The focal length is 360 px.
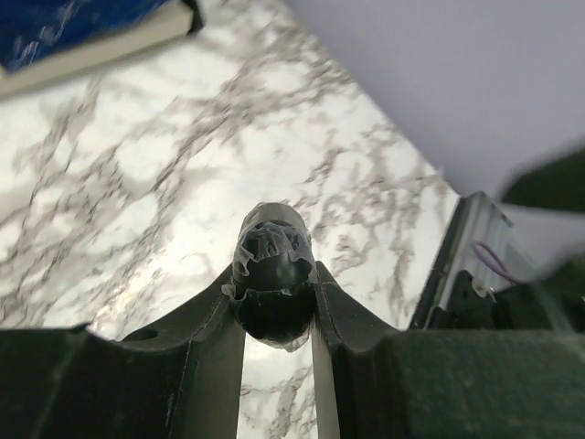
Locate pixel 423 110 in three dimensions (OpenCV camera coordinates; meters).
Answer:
(0.225, -0.198, 0.621)

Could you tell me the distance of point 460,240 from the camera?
56.3cm

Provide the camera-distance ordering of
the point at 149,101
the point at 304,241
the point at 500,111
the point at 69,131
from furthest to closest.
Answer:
the point at 500,111, the point at 149,101, the point at 69,131, the point at 304,241

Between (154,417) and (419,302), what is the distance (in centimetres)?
44.3

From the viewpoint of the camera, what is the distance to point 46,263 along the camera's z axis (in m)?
0.26

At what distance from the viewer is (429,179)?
1.945 feet

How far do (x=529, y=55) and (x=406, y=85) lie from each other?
0.587 ft

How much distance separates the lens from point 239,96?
0.44m

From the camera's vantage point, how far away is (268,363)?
1.037 ft

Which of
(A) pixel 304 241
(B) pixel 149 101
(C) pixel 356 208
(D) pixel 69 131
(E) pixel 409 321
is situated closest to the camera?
(A) pixel 304 241

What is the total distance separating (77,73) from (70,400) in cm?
38.8

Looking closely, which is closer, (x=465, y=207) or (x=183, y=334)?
(x=183, y=334)

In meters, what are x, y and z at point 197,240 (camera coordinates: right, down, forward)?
(-0.090, 0.015, 0.331)

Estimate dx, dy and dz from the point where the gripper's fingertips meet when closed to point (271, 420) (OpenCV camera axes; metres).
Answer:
(-0.014, 0.145, 0.148)

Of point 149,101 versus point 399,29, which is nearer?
point 149,101

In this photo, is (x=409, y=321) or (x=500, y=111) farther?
(x=500, y=111)

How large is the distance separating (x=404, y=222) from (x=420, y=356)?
19.54 inches

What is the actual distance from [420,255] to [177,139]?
34.6 centimetres

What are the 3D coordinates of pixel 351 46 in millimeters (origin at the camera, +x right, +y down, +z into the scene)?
(98, -309, 618)

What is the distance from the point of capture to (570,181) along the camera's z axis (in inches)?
5.00

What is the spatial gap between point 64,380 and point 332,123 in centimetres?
51.6

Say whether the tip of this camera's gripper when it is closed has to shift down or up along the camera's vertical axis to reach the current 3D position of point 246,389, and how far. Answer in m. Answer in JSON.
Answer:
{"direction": "down", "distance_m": 0.119}

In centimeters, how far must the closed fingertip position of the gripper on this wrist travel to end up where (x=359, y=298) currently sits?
27.4

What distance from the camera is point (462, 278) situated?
1.680 ft

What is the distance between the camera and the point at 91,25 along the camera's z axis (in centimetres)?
30.2

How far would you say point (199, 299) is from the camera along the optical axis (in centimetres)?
10.1

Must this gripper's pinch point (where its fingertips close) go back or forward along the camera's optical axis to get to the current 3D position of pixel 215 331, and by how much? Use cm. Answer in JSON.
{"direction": "back", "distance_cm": 6.9}
